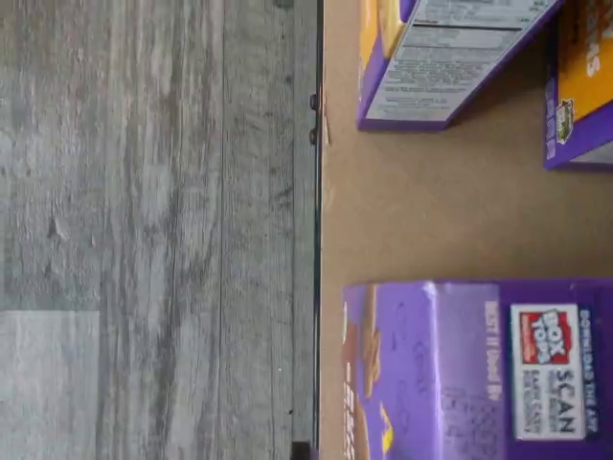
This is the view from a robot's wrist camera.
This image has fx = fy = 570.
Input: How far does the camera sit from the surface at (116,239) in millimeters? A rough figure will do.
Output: approx. 375 millimetres
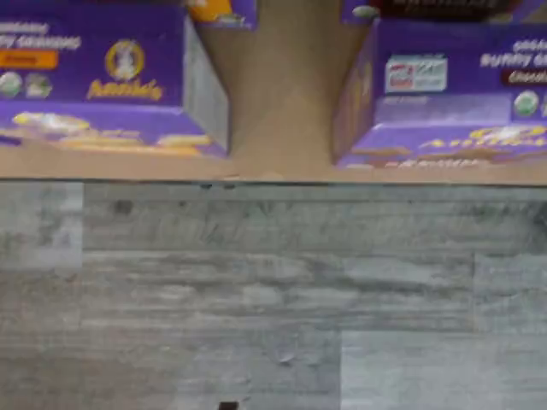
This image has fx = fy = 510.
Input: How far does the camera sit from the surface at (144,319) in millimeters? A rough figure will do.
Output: approx. 495 millimetres
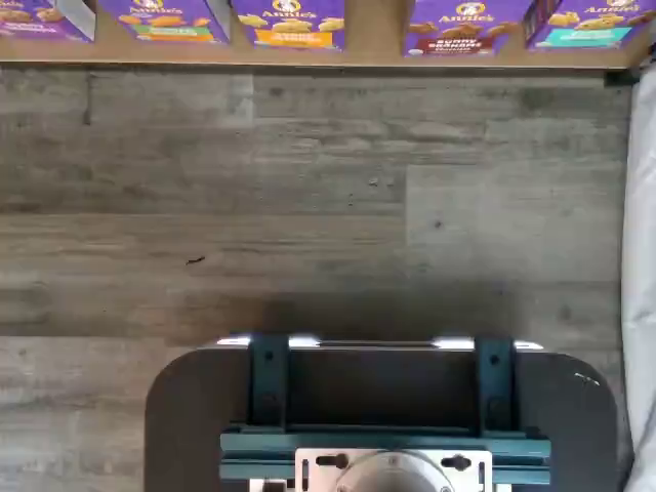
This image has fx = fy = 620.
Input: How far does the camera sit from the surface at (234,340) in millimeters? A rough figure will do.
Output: approx. 704 millimetres
